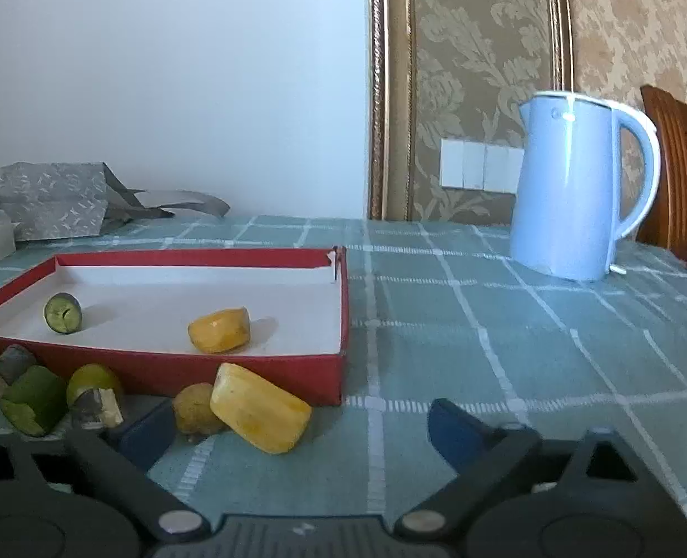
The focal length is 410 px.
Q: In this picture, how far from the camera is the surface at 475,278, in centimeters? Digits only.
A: 44.8
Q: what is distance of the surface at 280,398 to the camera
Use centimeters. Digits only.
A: 19.2
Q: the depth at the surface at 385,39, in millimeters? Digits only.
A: 652
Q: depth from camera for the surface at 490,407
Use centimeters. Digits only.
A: 23.6
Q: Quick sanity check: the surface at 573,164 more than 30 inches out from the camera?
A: no
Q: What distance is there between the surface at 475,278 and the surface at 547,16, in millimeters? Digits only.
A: 618
